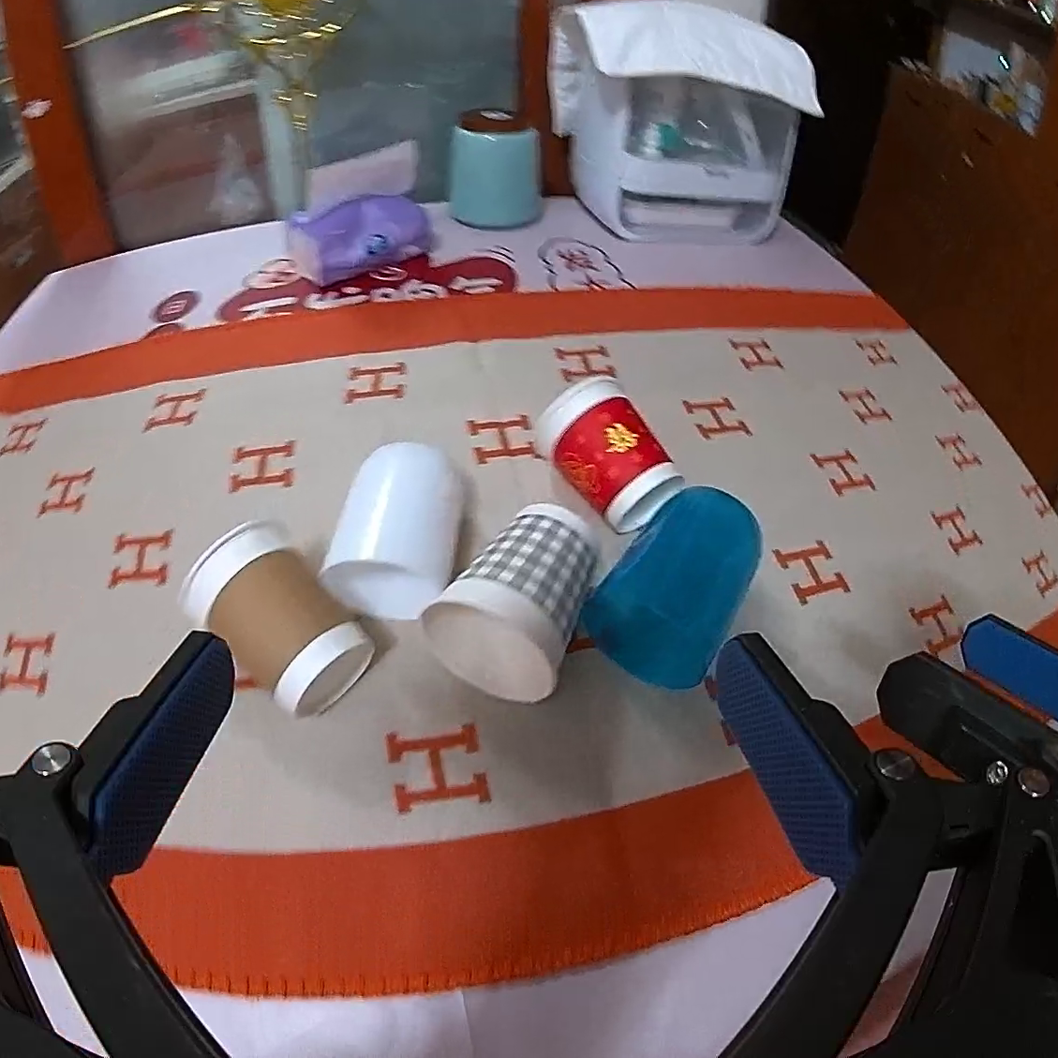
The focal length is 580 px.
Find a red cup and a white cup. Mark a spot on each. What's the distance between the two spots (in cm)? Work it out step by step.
Red cup: at (592, 434), depth ≈ 33.1 cm
White cup: at (389, 560), depth ≈ 27.3 cm
Offset in the image plane ≈ 12.8 cm
Depth offset = 33.1 - 27.3 = 5.8 cm
Total distance = √(offset in the image plane² + depth offset²) = √(12.8² + 5.8²) = 14.1 cm
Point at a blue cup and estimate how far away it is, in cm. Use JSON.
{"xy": [665, 607], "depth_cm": 24.9}
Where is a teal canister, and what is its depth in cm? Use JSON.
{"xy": [494, 146], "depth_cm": 56.5}
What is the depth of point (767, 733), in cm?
8.5
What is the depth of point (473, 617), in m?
0.254
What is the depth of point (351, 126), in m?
0.654
